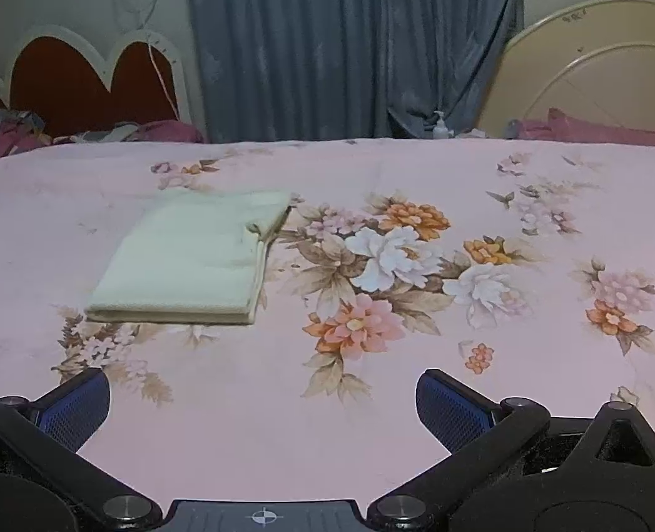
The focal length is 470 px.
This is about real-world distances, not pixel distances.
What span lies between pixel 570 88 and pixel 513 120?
306 millimetres

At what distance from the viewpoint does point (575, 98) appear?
1.689 meters

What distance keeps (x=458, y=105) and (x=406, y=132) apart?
9.81 inches

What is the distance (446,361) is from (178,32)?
1893 millimetres

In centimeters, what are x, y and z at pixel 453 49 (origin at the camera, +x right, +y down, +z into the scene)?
(52.4, -85.4, 166.8)

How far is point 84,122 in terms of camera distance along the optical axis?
1.934 meters

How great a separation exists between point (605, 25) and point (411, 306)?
1.838 meters

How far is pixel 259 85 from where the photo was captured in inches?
71.10

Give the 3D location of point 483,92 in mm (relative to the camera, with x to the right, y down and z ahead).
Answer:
(651, -691, 1724)

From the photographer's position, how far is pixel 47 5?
5.497 ft

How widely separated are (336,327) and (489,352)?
14.7cm

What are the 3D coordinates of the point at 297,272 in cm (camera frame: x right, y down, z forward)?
(-3.4, 0.7, 52.2)

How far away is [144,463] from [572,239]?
55.5cm

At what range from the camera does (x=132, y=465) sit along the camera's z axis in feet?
1.001

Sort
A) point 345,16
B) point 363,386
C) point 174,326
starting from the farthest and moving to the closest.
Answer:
point 345,16
point 174,326
point 363,386

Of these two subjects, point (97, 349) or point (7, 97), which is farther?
point (7, 97)

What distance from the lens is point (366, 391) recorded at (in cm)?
37.2

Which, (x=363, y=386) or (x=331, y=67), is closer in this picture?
(x=363, y=386)

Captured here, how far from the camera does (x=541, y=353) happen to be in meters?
0.393

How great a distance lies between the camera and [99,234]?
607mm

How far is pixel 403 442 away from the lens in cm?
32.5

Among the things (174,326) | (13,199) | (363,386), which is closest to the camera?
(363,386)

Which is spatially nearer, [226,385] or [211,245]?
[226,385]
